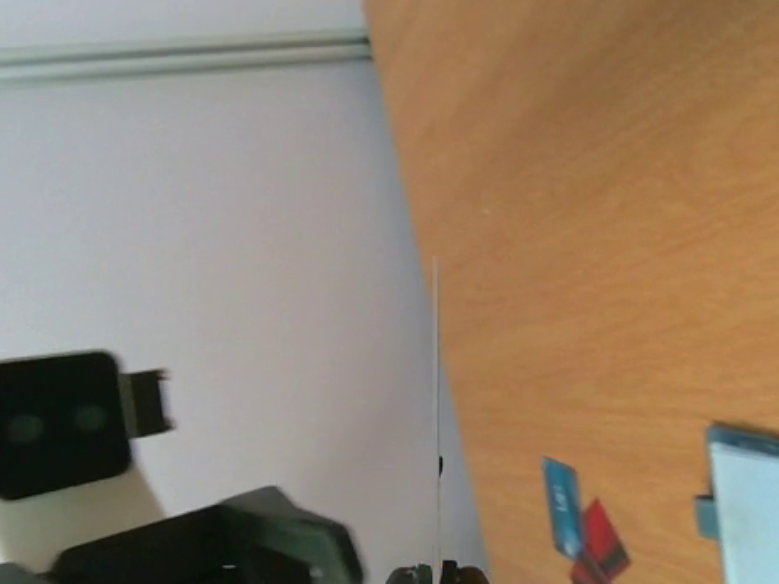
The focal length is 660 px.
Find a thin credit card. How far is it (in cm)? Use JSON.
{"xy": [562, 483], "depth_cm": 53.8}
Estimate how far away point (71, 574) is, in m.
0.186
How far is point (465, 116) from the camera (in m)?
0.563
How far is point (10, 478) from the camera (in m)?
0.192
